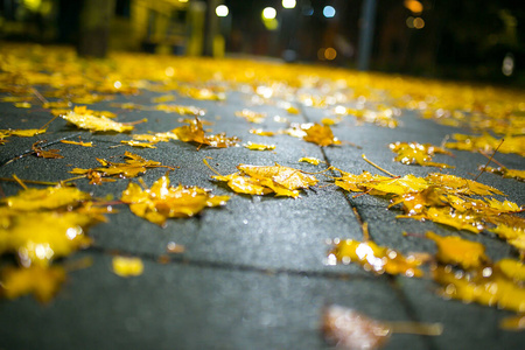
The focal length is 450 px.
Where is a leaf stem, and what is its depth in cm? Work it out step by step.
Location: (417, 328)
Edges: (387, 324), (442, 330)
Size in pixels = sqrt((442 - 387)^2 + (330 - 324)^2) = 55 px
Real size: about 3.7 cm
Distance = focal length * real size / size in pixels = 450 * 3.7 / 55 = 30.3 cm
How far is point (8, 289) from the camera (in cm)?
29.3
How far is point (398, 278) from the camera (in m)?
0.350
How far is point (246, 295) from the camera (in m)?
0.318
